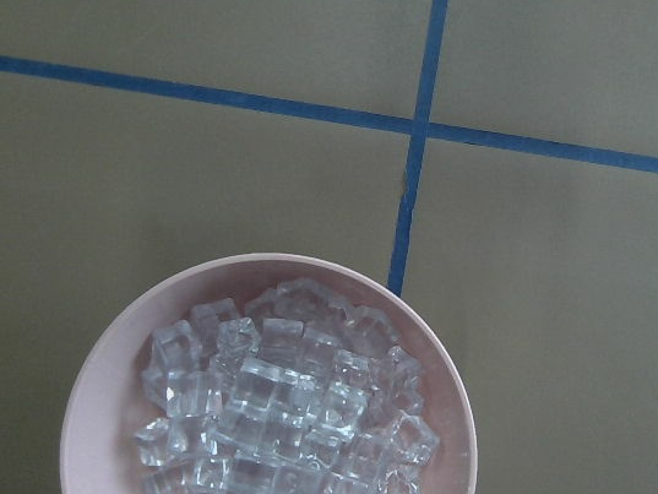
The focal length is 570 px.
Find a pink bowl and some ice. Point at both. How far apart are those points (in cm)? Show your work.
Pink bowl: pixel (102, 471), depth: about 29.7 cm
Ice: pixel (151, 438), depth: about 31.8 cm
Difference in the image plane: about 2.0 cm
Depth difference = 31.8 - 29.7 = 2.1 cm
Total distance = sqrt(difference in the image plane^2 + depth difference^2) = sqrt(2.0^2 + 2.1^2) = 2.9 cm
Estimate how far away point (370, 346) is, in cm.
32.5
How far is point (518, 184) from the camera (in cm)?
37.4
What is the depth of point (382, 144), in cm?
37.3
